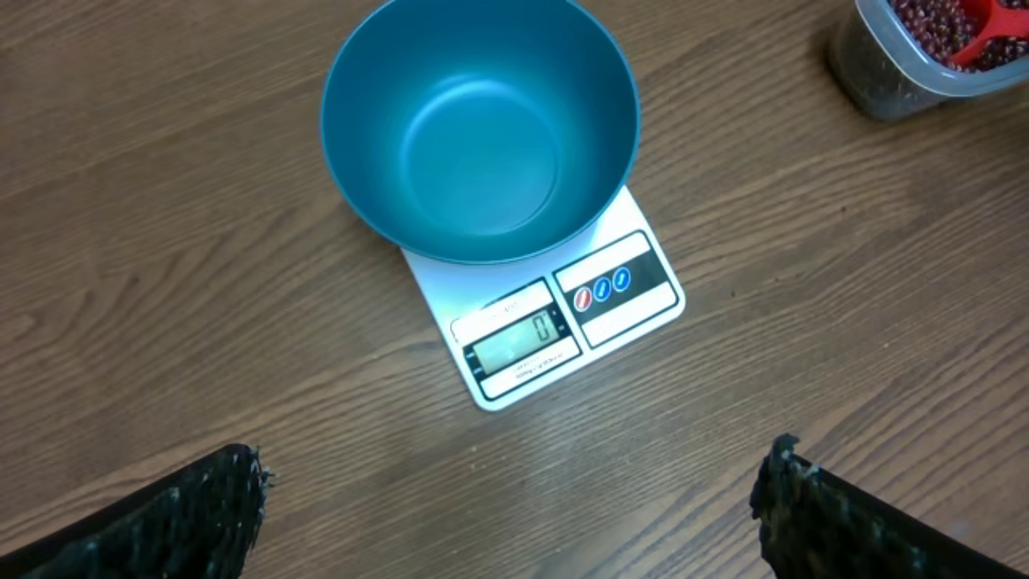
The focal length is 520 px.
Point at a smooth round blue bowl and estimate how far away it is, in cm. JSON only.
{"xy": [479, 102], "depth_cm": 34.5}
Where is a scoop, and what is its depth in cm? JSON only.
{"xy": [994, 29], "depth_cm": 33.9}
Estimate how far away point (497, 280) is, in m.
0.334
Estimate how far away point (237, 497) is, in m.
0.089
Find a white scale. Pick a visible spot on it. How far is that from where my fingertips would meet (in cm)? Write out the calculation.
Where the fingertips would meet: pixel (511, 475), depth ≈ 9.5 cm
White scale: pixel (537, 314), depth ≈ 33.3 cm
Forward = object depth - fingertip depth = 33.3 - 9.5 = 23.8 cm
Right of the fingertips ≈ 1.4 cm
Down from the fingertips ≈ -1.9 cm
Straight-line distance = sqrt(forward^2 + right^2 + down^2) = sqrt(23.8^2 + 1.4^2 + (-1.9)^2) = 23.9 cm
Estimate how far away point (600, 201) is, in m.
0.279
